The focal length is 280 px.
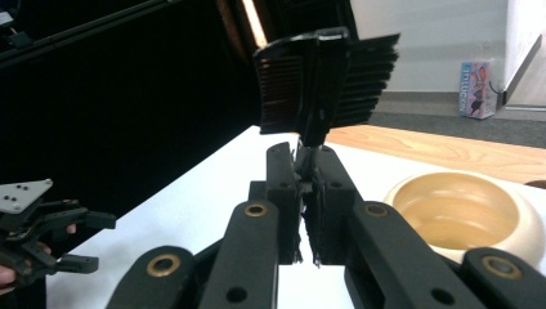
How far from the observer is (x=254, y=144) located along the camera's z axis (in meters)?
0.613

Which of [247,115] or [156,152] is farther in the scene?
[247,115]

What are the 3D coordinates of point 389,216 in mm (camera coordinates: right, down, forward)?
(29, 15, 69)

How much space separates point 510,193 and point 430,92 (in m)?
1.583

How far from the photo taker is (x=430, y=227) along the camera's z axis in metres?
0.261

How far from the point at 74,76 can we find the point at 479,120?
5.741ft

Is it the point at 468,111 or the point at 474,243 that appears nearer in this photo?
the point at 474,243

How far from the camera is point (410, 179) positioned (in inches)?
9.38

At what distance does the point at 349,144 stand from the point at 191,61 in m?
0.946

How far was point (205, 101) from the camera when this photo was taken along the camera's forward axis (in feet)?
4.281

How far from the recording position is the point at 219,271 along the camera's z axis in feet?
0.174

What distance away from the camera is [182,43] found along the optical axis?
3.865 feet

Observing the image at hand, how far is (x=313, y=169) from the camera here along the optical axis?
3.52 inches

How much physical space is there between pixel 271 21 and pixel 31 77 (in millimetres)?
1008

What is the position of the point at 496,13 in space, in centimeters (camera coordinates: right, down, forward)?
(95.6, -60.1, 118.8)

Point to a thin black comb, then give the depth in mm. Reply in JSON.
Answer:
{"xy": [325, 84], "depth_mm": 66}

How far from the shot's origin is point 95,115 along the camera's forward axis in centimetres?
101.7

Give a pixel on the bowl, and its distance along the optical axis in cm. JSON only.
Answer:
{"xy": [460, 214], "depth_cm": 24.4}

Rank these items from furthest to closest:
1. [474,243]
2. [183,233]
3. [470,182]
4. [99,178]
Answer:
[99,178] > [183,233] > [474,243] > [470,182]
